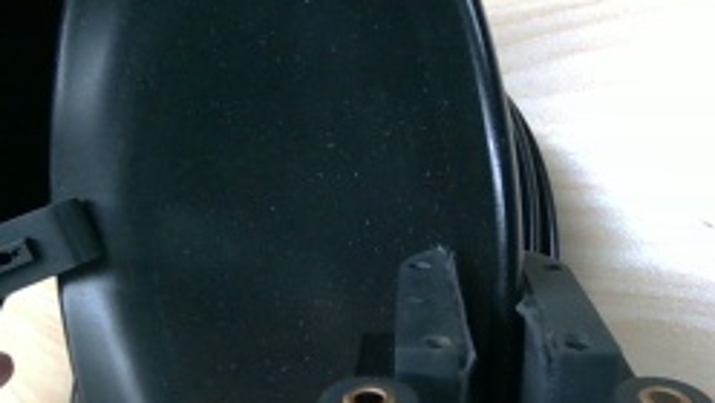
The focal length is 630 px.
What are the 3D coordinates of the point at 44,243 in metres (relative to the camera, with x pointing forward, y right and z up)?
(0.236, -0.111, -0.016)

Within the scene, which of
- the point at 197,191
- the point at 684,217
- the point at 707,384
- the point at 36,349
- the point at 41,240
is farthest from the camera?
the point at 36,349

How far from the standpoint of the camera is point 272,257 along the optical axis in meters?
0.186

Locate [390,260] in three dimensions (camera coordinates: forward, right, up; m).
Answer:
(0.147, 0.008, -0.014)

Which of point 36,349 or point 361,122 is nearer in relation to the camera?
point 361,122

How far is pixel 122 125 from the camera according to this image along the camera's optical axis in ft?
0.784

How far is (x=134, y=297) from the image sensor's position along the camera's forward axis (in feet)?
0.769

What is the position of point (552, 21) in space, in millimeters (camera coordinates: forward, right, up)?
(224, 70, 64)

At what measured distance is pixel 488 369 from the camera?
0.086 m

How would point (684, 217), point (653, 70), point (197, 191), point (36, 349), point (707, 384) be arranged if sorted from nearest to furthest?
1. point (707, 384)
2. point (684, 217)
3. point (653, 70)
4. point (197, 191)
5. point (36, 349)

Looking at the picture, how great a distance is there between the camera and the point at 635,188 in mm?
174

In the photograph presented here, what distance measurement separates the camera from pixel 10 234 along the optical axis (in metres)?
0.235

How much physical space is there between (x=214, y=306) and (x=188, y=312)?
0.048ft

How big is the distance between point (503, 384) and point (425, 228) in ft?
0.165

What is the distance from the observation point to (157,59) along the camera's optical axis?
0.224m

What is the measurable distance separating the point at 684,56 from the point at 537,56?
5.3 centimetres

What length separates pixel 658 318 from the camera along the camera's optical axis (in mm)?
154

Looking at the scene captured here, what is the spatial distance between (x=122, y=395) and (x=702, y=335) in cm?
19.9

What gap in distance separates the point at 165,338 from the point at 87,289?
0.048 meters

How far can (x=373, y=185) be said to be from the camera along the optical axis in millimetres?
153

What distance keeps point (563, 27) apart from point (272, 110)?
0.353 feet

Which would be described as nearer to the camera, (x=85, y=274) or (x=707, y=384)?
(x=707, y=384)
